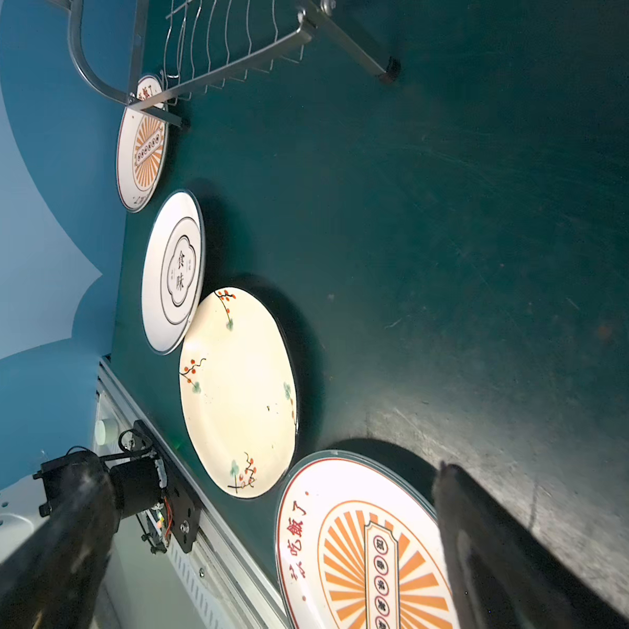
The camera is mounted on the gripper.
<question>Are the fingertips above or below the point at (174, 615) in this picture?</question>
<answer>above</answer>
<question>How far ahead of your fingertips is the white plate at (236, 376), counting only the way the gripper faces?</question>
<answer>~9.4 inches</answer>
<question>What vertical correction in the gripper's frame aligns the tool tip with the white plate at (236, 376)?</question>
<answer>6.4 inches down</answer>
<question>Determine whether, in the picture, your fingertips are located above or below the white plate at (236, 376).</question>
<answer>below</answer>
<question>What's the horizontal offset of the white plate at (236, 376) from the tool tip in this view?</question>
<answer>1.1 inches to the left</answer>
